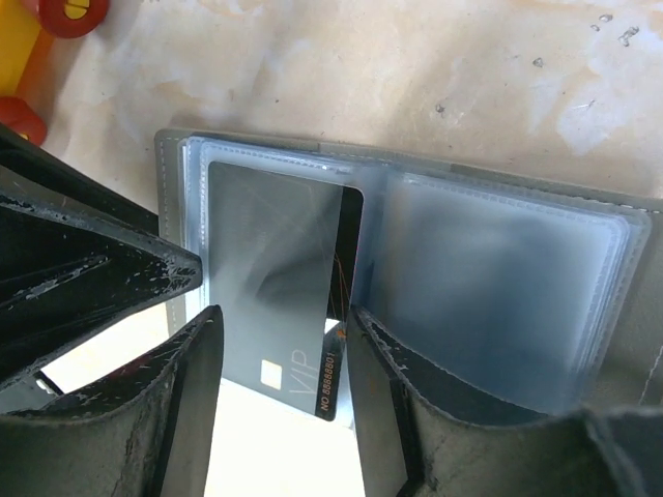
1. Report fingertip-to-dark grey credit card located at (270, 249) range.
Looks like 0.022 metres.
